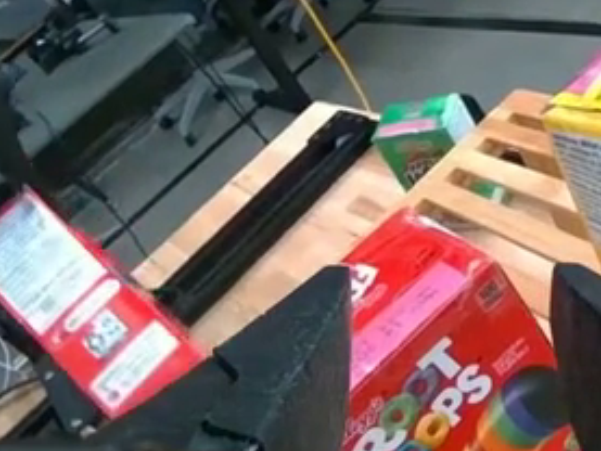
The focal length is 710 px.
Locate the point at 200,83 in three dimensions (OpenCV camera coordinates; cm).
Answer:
(-48.3, -71.1, 353.2)

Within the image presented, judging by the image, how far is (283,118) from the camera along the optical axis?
298.7 centimetres

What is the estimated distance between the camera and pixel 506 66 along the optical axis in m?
2.402

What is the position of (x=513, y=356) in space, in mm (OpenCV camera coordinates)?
(55, 34, 177)

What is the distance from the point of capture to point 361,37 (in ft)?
10.629

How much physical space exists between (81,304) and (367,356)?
0.584 ft

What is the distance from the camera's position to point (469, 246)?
0.172m

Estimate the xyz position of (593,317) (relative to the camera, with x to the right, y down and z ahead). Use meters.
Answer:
(0.037, 0.012, 0.085)

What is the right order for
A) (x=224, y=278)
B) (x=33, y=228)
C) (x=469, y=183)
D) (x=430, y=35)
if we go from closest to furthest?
1. (x=33, y=228)
2. (x=469, y=183)
3. (x=224, y=278)
4. (x=430, y=35)

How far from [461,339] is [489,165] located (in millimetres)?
240

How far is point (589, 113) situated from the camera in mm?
179

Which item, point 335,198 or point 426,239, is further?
point 335,198

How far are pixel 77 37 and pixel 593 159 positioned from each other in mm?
1303

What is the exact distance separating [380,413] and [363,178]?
0.613 m

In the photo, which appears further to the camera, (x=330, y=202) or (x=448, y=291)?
(x=330, y=202)

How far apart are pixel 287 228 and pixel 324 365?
2.304 feet

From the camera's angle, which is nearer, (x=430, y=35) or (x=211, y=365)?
(x=211, y=365)

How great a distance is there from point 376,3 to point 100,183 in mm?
1613

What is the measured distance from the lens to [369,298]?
0.178m

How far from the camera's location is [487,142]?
40.9 cm

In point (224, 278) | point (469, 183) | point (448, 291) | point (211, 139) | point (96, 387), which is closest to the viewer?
point (448, 291)

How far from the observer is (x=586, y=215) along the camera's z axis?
209 mm

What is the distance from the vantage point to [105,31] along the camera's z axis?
133.3 cm
